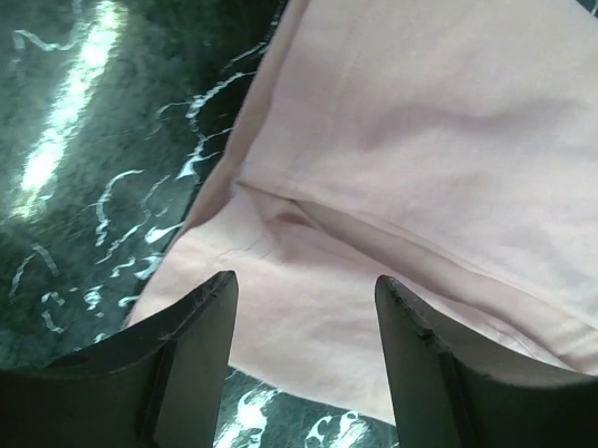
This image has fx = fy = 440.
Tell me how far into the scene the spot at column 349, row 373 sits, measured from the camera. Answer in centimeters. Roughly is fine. 25 cm.
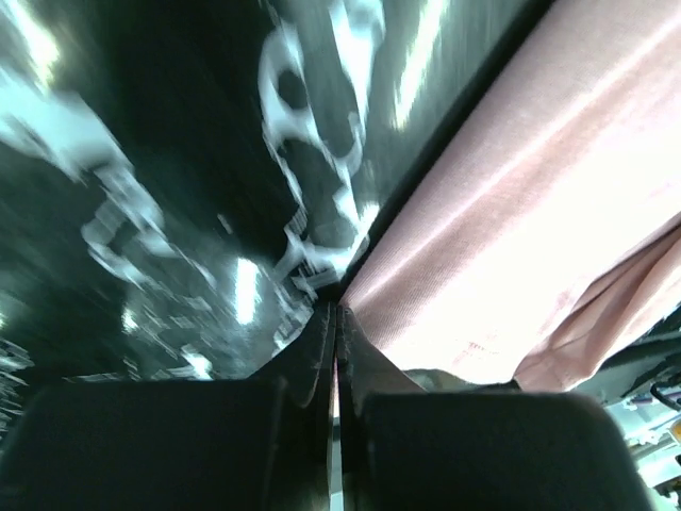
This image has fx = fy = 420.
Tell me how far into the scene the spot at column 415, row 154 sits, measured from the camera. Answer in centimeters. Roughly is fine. 11 cm.
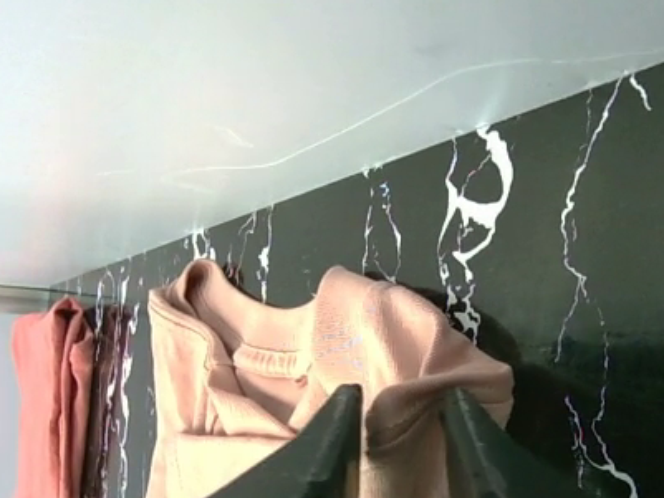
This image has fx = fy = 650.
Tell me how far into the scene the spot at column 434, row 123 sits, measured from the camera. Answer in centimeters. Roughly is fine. 18 cm.
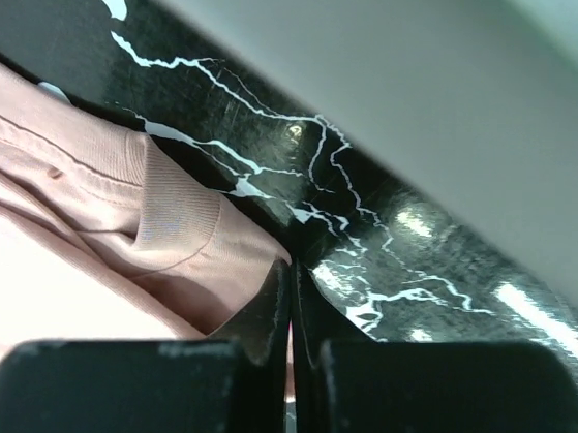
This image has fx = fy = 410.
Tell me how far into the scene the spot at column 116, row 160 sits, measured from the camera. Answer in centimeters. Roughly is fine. 13 cm.
